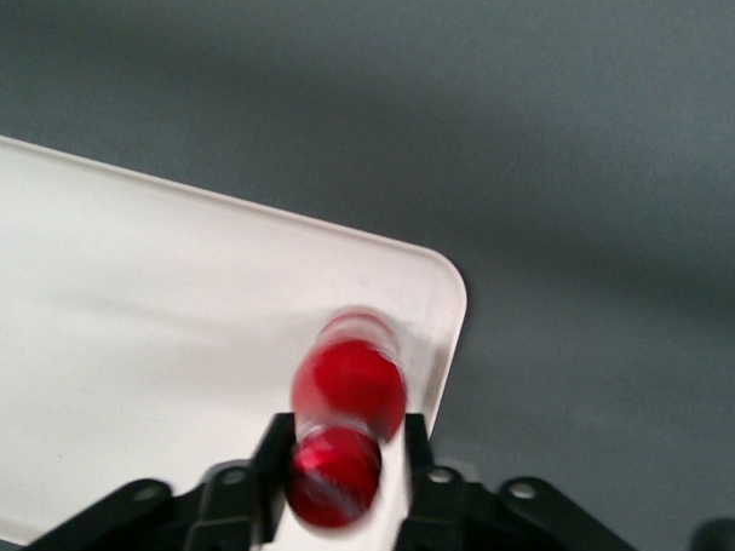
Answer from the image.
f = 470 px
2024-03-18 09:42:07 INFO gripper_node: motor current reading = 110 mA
**Question:** Now find how far the spot at pixel (349, 388) is from the tray at pixel (125, 315). Round it.
**Answer:** Roughly 22 cm.

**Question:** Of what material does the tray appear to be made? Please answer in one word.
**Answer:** Plastic

**Question:** Estimate depth: pixel (395, 219). Round it.
**Answer:** Roughly 31 cm.

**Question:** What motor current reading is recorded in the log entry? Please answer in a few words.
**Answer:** 110 mA

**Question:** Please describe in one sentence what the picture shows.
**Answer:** A black two-fingered gripper is positioned around a blurred red and clear object resembling a bottle, above the corner of a pale tray on a dark grey surface.

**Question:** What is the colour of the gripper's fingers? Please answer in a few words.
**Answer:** They are black.

**Question:** Ranking the tray at pixel (125, 315) and the spot at pixel (349, 388) by distance from the camera, which comes out farther?
**Answer:** The tray.

